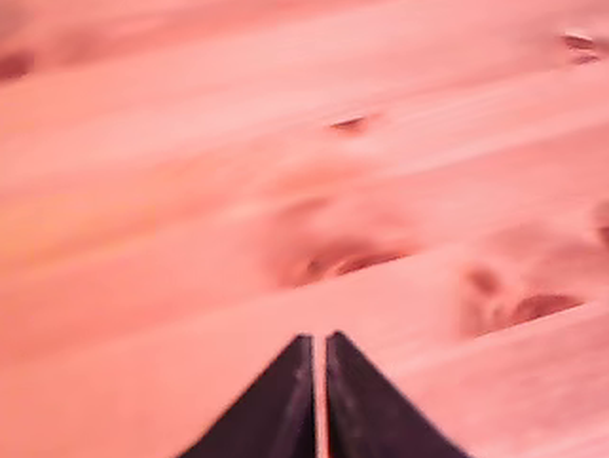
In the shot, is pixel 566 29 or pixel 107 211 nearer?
pixel 107 211

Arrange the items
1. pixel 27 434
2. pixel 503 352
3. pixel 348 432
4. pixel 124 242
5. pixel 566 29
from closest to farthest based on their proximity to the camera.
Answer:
pixel 348 432
pixel 27 434
pixel 503 352
pixel 124 242
pixel 566 29

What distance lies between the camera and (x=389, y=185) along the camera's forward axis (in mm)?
389

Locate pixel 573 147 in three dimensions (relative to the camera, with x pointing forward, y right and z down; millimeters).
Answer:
(411, 127, -39)

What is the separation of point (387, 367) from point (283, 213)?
8.7cm

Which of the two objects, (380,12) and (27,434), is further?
(380,12)

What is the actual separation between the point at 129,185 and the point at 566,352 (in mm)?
195

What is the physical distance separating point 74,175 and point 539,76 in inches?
9.48

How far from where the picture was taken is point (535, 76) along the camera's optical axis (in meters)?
0.45

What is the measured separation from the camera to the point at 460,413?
0.31 metres

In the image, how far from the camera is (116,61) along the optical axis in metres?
0.45

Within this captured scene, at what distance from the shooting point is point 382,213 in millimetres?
377

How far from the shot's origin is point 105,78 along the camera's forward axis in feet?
1.44

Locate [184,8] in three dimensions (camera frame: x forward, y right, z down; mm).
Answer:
(486, -69, -127)

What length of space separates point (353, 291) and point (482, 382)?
6.1 cm

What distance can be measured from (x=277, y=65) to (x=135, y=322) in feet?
0.58

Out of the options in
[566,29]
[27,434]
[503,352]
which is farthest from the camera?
[566,29]

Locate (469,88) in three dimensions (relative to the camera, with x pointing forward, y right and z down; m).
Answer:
(0.440, 0.084, -0.072)

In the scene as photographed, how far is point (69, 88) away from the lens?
432 millimetres

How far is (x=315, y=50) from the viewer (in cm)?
46.1

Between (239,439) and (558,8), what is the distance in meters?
0.45

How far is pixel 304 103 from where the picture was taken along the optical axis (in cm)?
42.9
